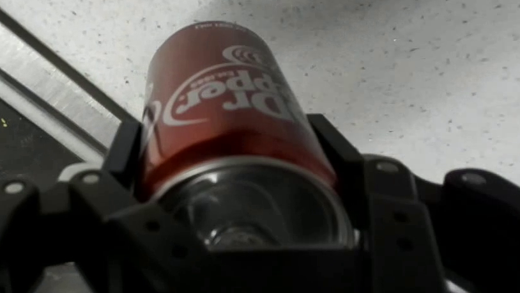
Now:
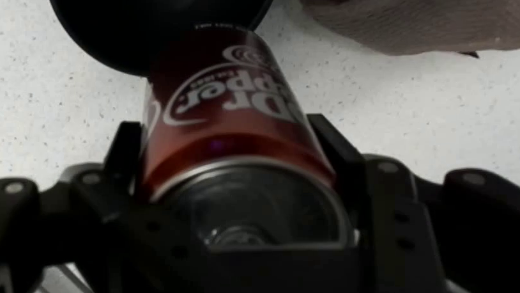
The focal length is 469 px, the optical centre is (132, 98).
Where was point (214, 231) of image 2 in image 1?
moved
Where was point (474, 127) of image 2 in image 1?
out of view
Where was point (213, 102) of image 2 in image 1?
moved
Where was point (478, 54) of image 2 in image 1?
out of view
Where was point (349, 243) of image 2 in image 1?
on the gripper
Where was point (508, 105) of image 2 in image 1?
out of view
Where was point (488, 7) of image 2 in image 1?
out of view
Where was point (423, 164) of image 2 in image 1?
out of view
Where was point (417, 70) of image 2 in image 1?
out of view
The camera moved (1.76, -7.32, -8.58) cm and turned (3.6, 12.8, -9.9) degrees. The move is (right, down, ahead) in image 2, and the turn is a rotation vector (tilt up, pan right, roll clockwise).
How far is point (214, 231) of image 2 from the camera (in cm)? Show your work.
In image 1: it moved, so can't triangulate
Depth ≈ 12.5 cm
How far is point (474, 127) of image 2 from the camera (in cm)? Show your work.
In image 1: out of view, so can't triangulate
Depth ≈ 38.3 cm
